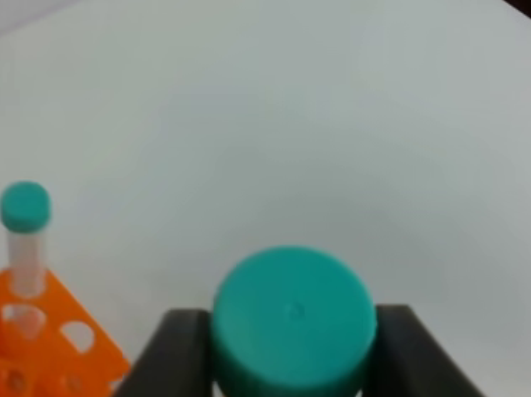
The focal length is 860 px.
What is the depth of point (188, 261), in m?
0.474
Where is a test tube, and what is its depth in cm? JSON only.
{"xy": [295, 316], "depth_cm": 11.1}
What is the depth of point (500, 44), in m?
0.664
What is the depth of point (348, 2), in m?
0.660
